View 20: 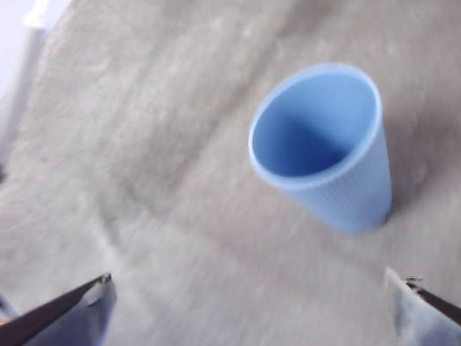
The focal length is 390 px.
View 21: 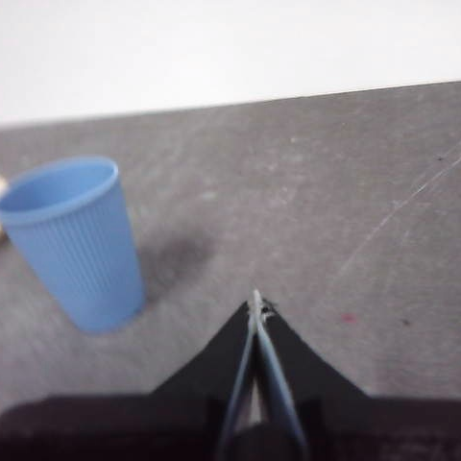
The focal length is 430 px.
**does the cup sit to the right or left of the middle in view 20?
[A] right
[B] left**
[A]

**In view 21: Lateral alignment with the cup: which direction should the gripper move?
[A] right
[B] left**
[B]

